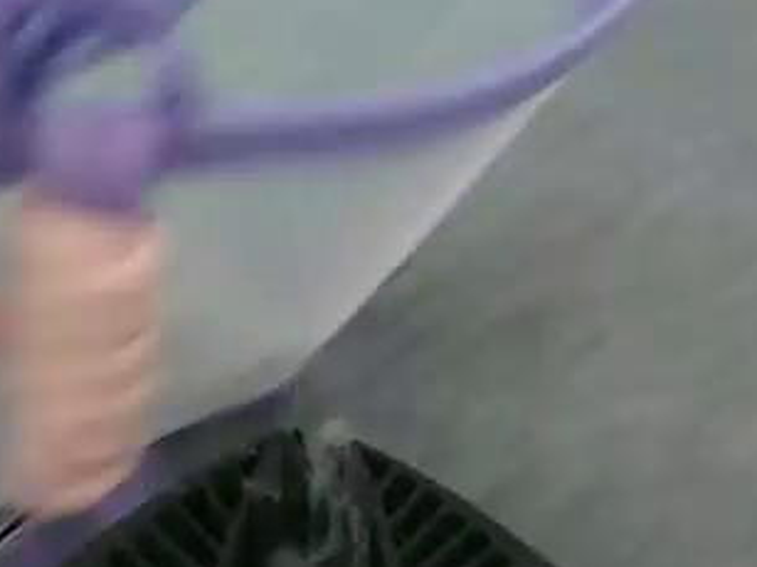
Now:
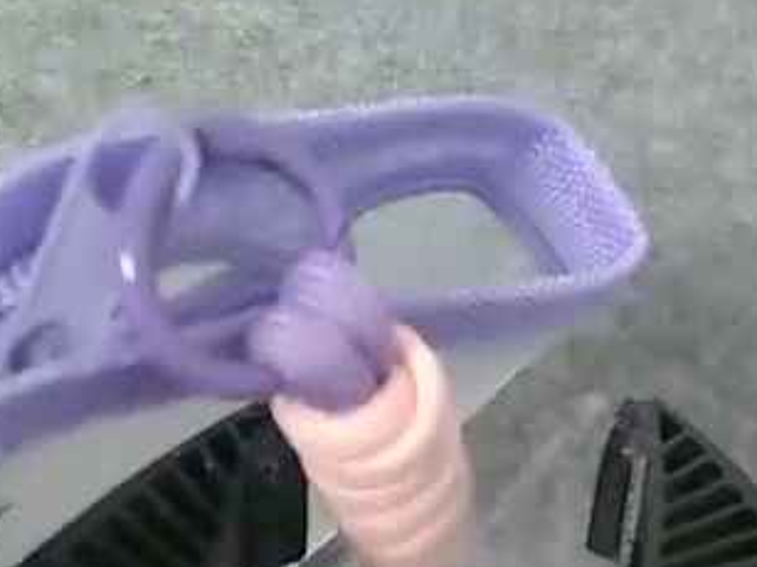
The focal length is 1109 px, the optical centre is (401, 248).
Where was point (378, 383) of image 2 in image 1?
moved
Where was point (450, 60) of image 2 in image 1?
hidden
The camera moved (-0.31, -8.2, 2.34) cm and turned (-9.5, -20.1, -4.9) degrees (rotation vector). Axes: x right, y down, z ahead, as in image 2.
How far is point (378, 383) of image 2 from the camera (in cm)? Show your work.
Match in image 1: it moved, so can't triangulate
Depth by eye ~ 10.1 cm
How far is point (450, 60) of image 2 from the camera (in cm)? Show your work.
Match in image 1: hidden, so can't triangulate
Depth by eye ~ 37.7 cm
